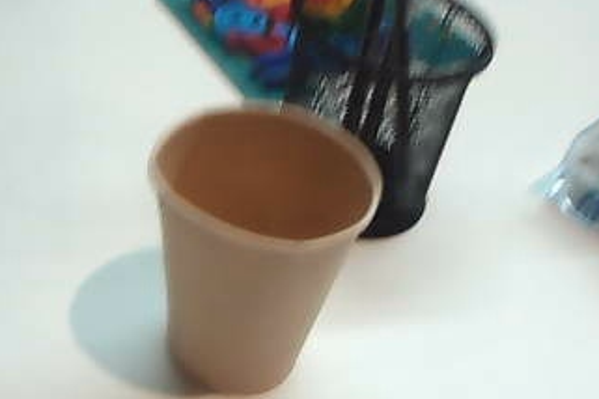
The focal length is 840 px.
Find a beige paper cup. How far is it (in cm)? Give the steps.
Pixel: (265, 189)
Edge pixels: (173, 353), (301, 111)
Apparent span = sqrt((301 - 173)**2 + (353 - 111)**2) = 274 px
Real span ~ 10.3 cm
Distance from the camera = focal length * real span / apparent span = 840 * 10.3 / 274 = 31.6 cm
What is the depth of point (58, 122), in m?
0.429
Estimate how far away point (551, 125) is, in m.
0.499
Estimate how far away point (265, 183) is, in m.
0.323
